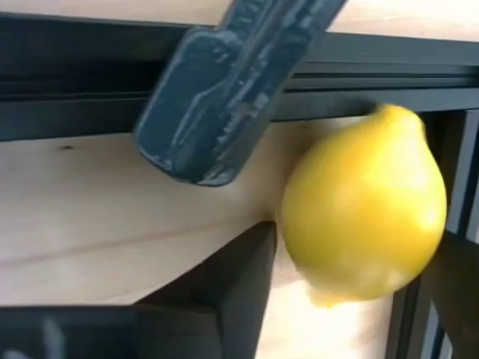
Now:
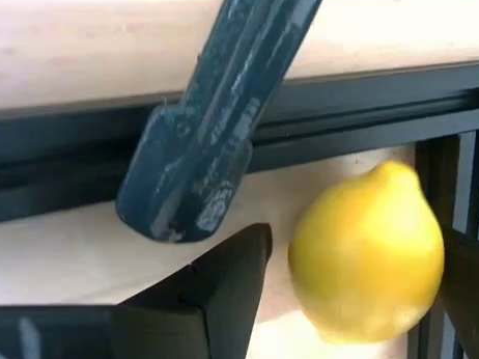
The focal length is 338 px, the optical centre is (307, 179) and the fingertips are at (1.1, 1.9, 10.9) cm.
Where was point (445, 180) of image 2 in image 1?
[447, 156]
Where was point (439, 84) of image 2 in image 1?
[452, 57]
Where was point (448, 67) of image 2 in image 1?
[462, 42]
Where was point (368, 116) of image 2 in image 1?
[383, 81]
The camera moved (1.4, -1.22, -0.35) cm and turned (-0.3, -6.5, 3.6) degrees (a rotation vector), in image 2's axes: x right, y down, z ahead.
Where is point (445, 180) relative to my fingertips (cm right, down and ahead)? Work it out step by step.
Match in image 1: (447, 156)
Lens distortion: small
Corrected for the turn = (447, 156) rotated by (0.3, 6.5, -3.6) degrees = (492, 142)
Parallax in x = 492 - 445 = 47 px
Pixels from centre = 492 - 307 = 185 px
Depth = (focal length * move right - pixels from centre * move ahead) / parallax = (338 * 1.4 - 185 * (-0.35)) / 47 = (473.2 - (-64.75)) / 47 = 537.95 / 47 = 11.4 cm
Right of the camera = (x - centre x) * depth / focal length = (445 - 307) * 11.4 / 338 = 4.7 cm
Down from the camera = (y - centre y) * depth / focal length = (180 - 179) * 11.4 / 338 = 0.0 cm
From the fingertips = (right, down, depth) - fingertips = (4.7, 0.0, 11.4) - (1.1, 1.9, 10.9) = (3.6, -1.9, 0.5) cm
Between the fingers? maybe
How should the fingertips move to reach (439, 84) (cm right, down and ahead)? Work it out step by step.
Match in image 1: (452, 57)
Lens distortion: small
Corrected for the turn = (452, 57) rotated by (0.3, 6.5, -3.6) degrees = (492, 37)
Parallax in x = 492 - 439 = 53 px
Pixels from centre = 492 - 307 = 185 px
Depth = (focal length * move right - pixels from centre * move ahead) / parallax = (338 * 1.4 - 185 * (-0.35)) / 53 = (473.2 - (-64.75)) / 53 = 537.95 / 53 = 10.2 cm
Right of the camera = (x - centre x) * depth / focal length = (439 - 307) * 10.2 / 338 = 4.0 cm
Down from the camera = (y - centre y) * depth / focal length = (84 - 179) * 10.2 / 338 = -2.9 cm
From the fingertips = (right, down, depth) - fingertips = (4.0, -2.9, 10.2) - (1.1, 1.9, 10.9) = (2.9, -4.8, -0.7) cm
Between the fingers? no
